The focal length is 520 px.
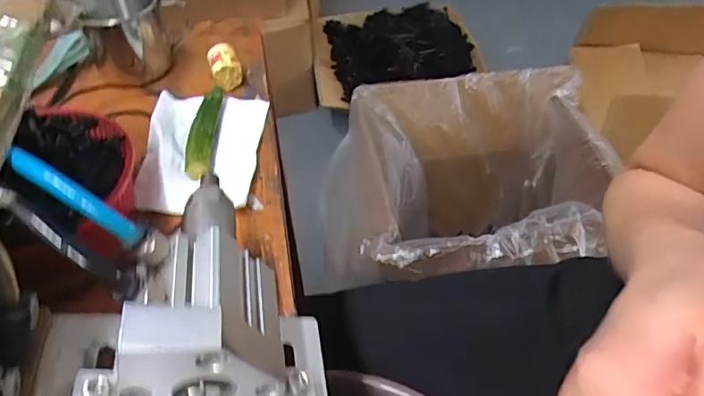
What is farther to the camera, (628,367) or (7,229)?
(7,229)

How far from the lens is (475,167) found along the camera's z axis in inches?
42.97

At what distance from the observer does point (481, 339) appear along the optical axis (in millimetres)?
455

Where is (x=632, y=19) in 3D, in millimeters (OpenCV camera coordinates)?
(637, -407, 1177)

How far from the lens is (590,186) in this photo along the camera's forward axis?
82.0 centimetres

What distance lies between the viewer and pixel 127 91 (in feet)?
1.516

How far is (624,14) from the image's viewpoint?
1.163 meters

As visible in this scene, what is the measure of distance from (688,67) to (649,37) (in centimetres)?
13.3

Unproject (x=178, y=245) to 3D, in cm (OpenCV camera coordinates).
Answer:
(-8.1, 2.2, 24.1)

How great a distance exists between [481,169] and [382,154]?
0.378 metres

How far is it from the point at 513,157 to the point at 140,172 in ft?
2.641

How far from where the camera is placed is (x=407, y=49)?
1.410m

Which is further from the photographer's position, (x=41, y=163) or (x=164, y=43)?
(x=164, y=43)

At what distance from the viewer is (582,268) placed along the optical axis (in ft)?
1.587

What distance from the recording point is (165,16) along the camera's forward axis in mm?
483

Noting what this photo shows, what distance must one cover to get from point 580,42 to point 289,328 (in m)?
1.160

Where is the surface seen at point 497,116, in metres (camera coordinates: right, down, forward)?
(0.273, -0.153, 0.972)

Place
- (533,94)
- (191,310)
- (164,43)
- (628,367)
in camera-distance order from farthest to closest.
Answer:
(533,94), (164,43), (191,310), (628,367)

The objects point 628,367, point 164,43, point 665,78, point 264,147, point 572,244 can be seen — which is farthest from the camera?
point 665,78

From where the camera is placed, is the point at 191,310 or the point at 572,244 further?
the point at 572,244

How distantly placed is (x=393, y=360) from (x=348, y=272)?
0.306 meters

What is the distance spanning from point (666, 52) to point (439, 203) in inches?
26.53

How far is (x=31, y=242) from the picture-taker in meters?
0.313
